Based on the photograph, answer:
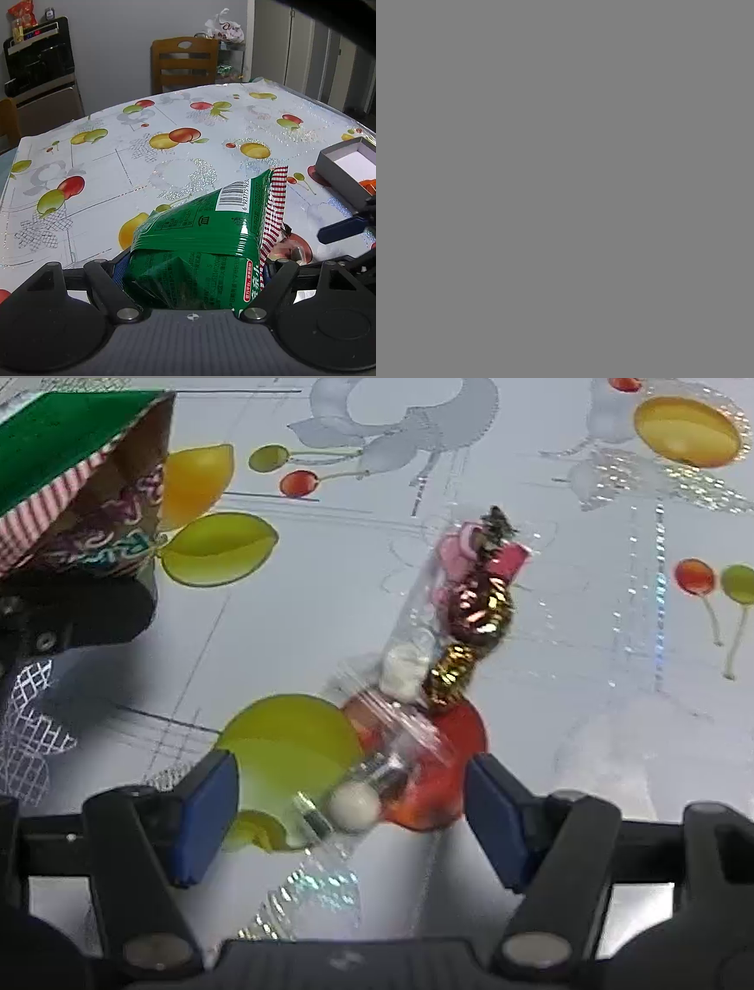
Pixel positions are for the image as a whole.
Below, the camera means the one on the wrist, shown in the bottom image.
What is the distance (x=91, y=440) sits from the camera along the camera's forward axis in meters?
0.13

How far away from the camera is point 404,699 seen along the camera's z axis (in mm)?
209

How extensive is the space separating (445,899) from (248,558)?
0.16 meters

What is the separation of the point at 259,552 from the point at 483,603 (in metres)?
0.10

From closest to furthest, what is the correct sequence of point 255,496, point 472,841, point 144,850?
point 144,850, point 472,841, point 255,496

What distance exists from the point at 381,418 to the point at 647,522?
13.8 cm

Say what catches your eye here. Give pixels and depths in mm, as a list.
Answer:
- bag (19, 464): 126 mm

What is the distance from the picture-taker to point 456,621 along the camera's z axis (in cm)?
20.9

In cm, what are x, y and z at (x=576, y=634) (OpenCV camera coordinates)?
(7.1, -1.6, 22.0)

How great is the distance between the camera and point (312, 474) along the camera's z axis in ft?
0.92

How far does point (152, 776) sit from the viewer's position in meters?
0.21

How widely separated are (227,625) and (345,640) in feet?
0.16

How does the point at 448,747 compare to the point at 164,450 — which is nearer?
the point at 164,450

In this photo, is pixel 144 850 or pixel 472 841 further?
pixel 472 841

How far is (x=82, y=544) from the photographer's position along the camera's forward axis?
144 millimetres

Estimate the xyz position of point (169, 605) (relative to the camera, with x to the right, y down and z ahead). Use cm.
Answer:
(-8.5, -3.1, 25.3)

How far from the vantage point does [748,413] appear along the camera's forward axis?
264 mm

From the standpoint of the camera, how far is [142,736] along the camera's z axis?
22.4cm
